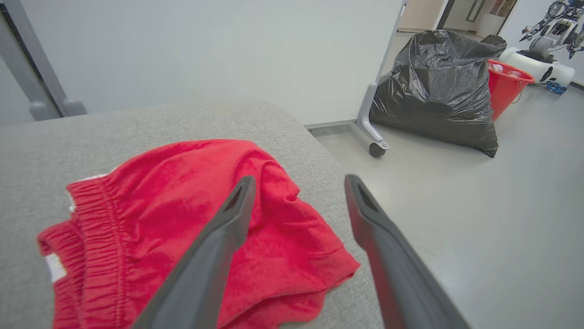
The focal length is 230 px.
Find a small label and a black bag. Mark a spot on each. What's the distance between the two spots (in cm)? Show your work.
Small label: pixel (57, 271), depth ≈ 13.7 cm
Black bag: pixel (432, 95), depth ≈ 93.3 cm
Offset in the image plane ≈ 82.8 cm
Depth offset = 93.3 − 13.7 = 79.6 cm
Straight-line distance = √(offset in the image plane² + depth offset²) = √(82.8² + 79.6²) = 114.9 cm
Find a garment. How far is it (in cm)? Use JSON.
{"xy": [144, 208], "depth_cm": 15.4}
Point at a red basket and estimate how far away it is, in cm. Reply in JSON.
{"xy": [508, 83], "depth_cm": 113.3}
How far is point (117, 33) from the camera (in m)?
0.504
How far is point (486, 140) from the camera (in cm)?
101.7
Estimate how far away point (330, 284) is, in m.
0.153
